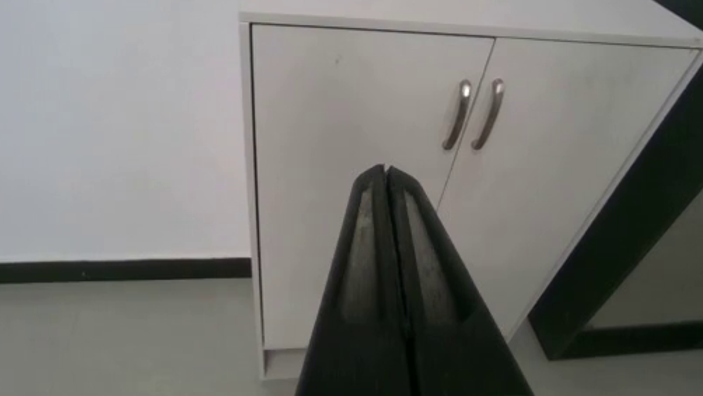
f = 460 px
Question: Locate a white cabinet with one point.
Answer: (366, 126)

